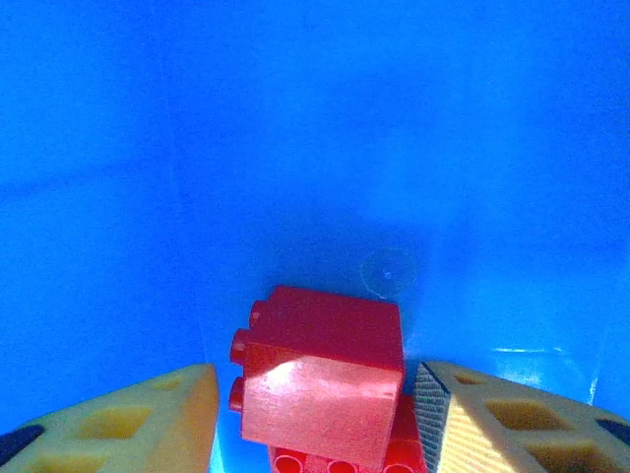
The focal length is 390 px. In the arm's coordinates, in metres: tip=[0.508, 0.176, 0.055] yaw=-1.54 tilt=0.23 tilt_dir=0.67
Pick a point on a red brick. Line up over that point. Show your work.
Red brick: at (320, 379)
Going straight down, the gripper lands at: (316, 383)
Offset right in the image: about 0.001 m
Offset up in the image: about 0.003 m
Image right, in the arm's axes = (cos(yaw), sin(yaw)) = (cos(-1.54), sin(-1.54)) = (0.031, -1.000)
Image up, in the arm's axes = (-sin(yaw), cos(yaw)) = (1.000, 0.031)
Move = offset right * image right + offset up * image up = 0.001 * (0.031, -1.000) + 0.003 * (1.000, 0.031) = (0.003, -0.001) m
Target = tip + move = (0.508, 0.176) + (0.003, -0.001) = (0.511, 0.175) m
Distance to move = sqrt(0.003^2 + (-0.001)^2) = 0.003 m
Lined up before moving (within 0.02 m)? 0.003 < 0.02, so yes
